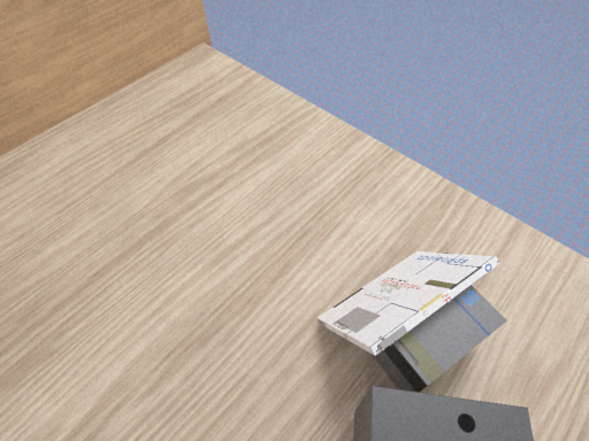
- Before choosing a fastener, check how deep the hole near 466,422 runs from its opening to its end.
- 1.1 cm
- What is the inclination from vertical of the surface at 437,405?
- 90 deg
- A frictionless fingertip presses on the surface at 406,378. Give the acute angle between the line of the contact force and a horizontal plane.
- 0 deg
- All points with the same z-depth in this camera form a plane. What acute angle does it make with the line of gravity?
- 56 deg
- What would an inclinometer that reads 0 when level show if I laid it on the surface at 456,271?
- 53 deg
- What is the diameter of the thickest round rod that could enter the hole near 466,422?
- 0.8 cm
